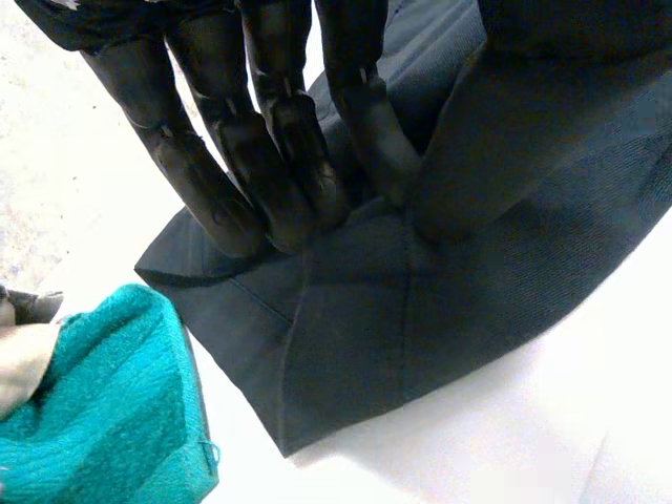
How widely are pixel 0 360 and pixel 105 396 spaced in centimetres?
6.8

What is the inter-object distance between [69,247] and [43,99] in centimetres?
16.5

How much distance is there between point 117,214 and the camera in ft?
1.544

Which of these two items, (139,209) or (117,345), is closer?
(117,345)

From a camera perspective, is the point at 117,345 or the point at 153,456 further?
the point at 117,345

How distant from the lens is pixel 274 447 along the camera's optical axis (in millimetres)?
132

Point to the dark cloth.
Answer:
(368, 336)

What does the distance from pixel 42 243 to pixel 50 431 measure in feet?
1.107

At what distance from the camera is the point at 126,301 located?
235mm

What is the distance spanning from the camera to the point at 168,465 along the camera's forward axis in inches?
5.61

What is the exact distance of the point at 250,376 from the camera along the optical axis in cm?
15.6

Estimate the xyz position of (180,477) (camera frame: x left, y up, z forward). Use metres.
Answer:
(0.053, -0.074, 0.137)

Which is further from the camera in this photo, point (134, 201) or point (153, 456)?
point (134, 201)

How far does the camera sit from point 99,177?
491mm

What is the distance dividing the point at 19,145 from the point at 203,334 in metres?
0.405

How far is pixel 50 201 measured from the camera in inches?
18.28

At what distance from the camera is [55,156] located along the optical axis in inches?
18.10

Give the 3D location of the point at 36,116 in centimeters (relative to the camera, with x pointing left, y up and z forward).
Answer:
(32.6, 15.1, 44.3)
